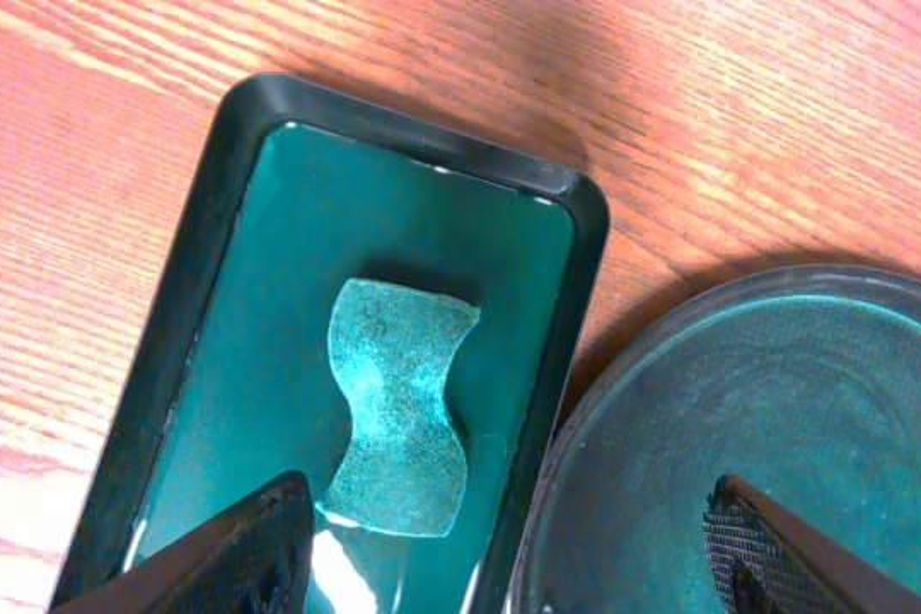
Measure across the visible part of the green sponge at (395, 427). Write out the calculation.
True span ≈ 11.1 cm
Edge pixels: (387, 532), (406, 289)
Apparent span = √((406 - 387)² + (532 - 289)²) = 244 px
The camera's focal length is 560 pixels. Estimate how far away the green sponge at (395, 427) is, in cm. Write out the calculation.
Depth = focal length · true span / apparent span = 560 · 11.1 / 244 = 25.5 cm
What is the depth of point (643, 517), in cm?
30.0
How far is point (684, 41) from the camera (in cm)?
32.3
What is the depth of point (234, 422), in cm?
27.5
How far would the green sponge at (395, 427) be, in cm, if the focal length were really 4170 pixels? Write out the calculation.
Depth = focal length · true span / apparent span = 4170 · 11.1 / 244 = 189.7 cm
